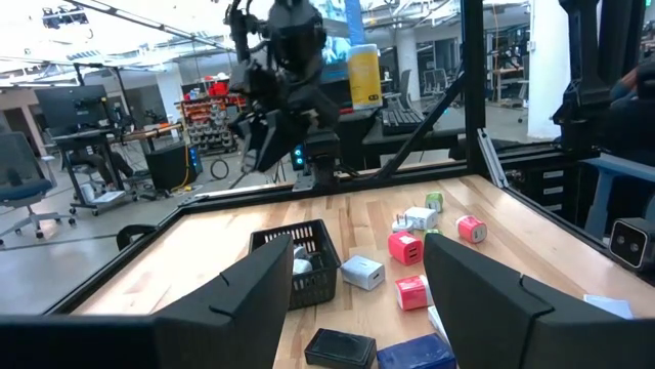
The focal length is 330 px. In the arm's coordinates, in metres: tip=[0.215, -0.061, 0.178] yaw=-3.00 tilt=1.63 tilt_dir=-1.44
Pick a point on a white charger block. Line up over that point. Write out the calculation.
White charger block: at (362, 271)
Going straight down, the gripper lands: below the image
Offset right in the image ≈ 0.006 m
Offset up in the image ≈ 0.274 m
Image right, in the arm's axes = (cos(yaw), sin(yaw)) = (cos(-3.00), sin(-3.00)) = (-0.990, -0.141)
Image up, in the arm's axes = (-sin(yaw), cos(yaw)) = (0.141, -0.990)
Move = offset right * image right + offset up * image up = 0.006 * (-0.990, -0.141) + 0.274 * (0.141, -0.990) = (0.033, -0.272) m
Goal = tip + move = (0.215, -0.061) + (0.033, -0.272) = (0.248, -0.333) m
Length of the move = sqrt(0.033^2 + (-0.272)^2) = 0.274 m
Lined up to begin with (within 0.02 m)? 0.274 >= 0.02, so no
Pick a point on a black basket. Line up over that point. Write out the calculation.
Black basket: at (314, 283)
Going straight down, the gripper lands: below the image
Offset right in the image ≈ -0.053 m
Offset up in the image ≈ 0.244 m
Image right, in the arm's axes = (cos(yaw), sin(yaw)) = (cos(-3.00), sin(-3.00)) = (-0.990, -0.141)
Image up, in the arm's axes = (-sin(yaw), cos(yaw)) = (0.141, -0.990)
Move = offset right * image right + offset up * image up = -0.053 * (-0.990, -0.141) + 0.244 * (0.141, -0.990) = (0.087, -0.234) m
Goal = tip + move = (0.215, -0.061) + (0.087, -0.234) = (0.302, -0.295) m
Length of the move = sqrt(0.087^2 + (-0.234)^2) = 0.250 m
Lined up to begin with (within 0.02 m)? 0.250 >= 0.02, so no
